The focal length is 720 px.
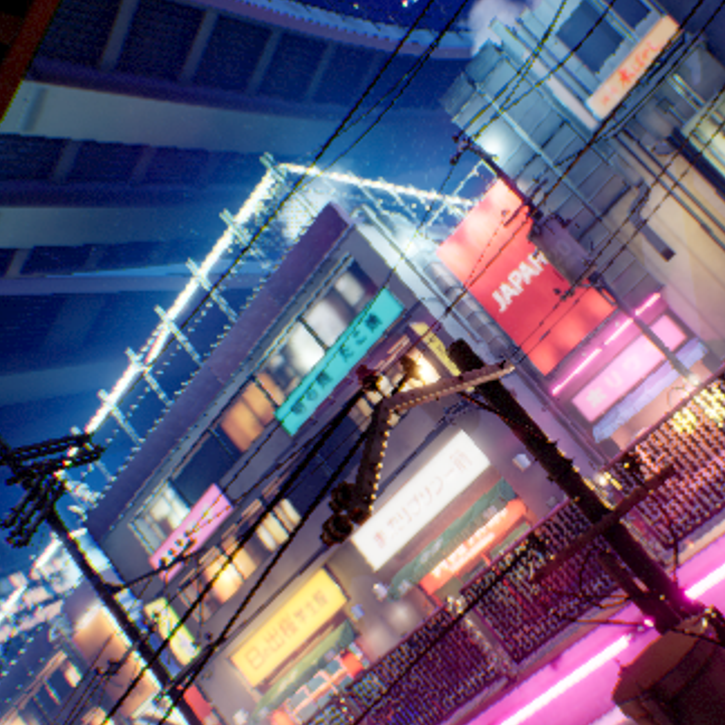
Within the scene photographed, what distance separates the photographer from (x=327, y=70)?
36.3 metres

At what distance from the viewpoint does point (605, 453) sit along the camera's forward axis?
20.1 m

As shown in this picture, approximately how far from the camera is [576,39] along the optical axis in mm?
18743

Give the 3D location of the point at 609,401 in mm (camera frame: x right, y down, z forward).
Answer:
(7176, 1130, 19691)

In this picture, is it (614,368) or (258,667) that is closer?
(614,368)

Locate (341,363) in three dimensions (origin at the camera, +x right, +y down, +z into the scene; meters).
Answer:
(-0.46, 0.05, 21.84)

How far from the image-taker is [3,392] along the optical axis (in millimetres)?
40862

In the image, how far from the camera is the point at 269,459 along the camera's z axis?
2393cm

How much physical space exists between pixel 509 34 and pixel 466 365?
1635cm

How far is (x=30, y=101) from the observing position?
26.3m

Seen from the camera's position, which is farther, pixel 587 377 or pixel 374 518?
pixel 374 518

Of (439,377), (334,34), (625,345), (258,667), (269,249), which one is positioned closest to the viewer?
(625,345)

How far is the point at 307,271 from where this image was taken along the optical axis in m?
22.2

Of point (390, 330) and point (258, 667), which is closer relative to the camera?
point (390, 330)

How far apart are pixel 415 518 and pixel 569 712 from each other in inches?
533

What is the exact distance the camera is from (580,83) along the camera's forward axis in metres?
18.6

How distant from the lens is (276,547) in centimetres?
2508

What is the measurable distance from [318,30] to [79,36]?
36.9 feet

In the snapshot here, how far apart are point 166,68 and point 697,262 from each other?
893 inches

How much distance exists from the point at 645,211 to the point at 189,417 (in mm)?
16206

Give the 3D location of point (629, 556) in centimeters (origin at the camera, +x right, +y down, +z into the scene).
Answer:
(216, 156, 543)

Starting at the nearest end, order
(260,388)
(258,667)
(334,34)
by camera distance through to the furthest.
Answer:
(260,388) < (258,667) < (334,34)

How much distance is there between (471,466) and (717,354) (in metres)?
7.41
